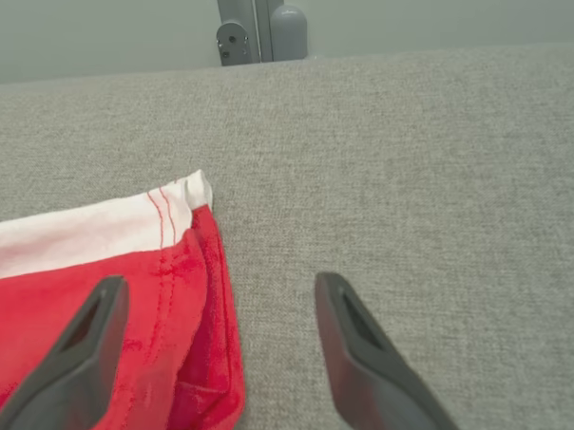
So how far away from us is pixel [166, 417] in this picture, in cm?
11.5
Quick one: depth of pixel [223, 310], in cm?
14.6
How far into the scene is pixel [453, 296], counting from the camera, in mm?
154
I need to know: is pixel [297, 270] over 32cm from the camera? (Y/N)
N.
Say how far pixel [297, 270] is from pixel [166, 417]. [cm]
6.8
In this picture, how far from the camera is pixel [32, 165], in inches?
8.3
